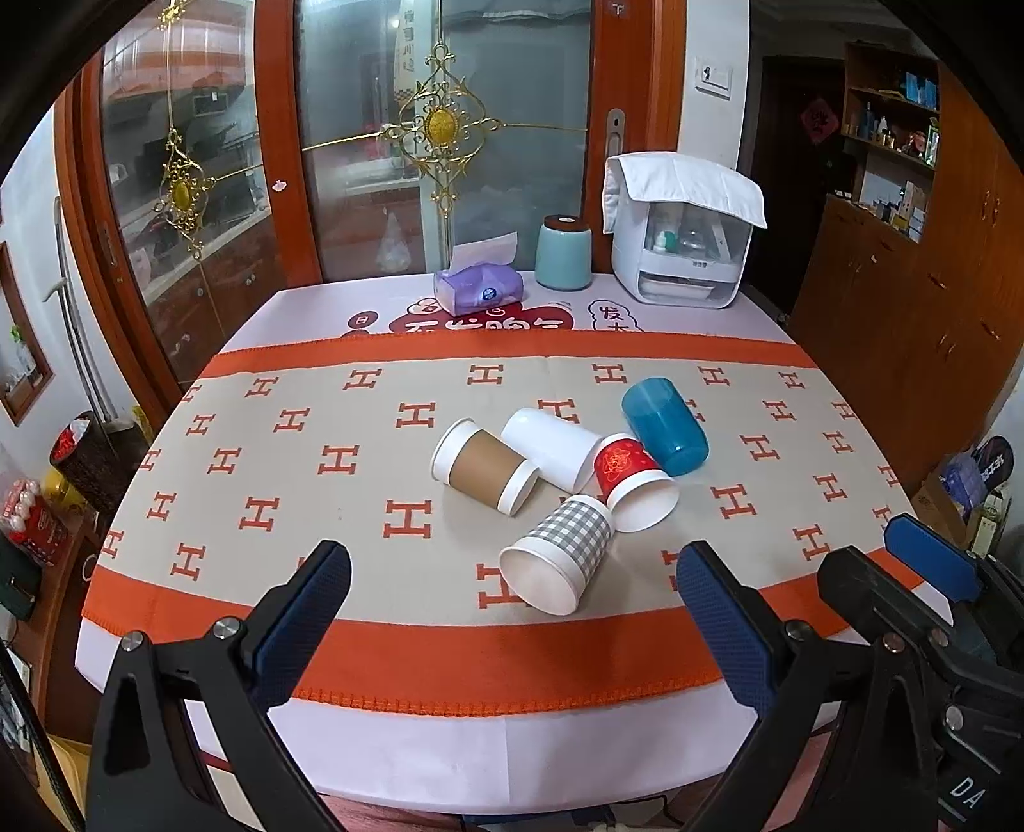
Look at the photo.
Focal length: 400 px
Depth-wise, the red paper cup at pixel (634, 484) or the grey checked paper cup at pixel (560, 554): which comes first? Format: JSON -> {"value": "grey checked paper cup"}
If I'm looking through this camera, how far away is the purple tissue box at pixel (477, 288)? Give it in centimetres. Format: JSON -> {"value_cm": 63.1}
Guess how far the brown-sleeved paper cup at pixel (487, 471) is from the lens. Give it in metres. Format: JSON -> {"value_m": 0.344}
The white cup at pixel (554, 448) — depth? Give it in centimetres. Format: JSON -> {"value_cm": 36.7}
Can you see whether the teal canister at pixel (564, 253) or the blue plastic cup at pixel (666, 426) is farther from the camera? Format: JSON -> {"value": "teal canister"}
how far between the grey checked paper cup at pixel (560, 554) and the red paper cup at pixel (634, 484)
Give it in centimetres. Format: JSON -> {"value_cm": 9.3}
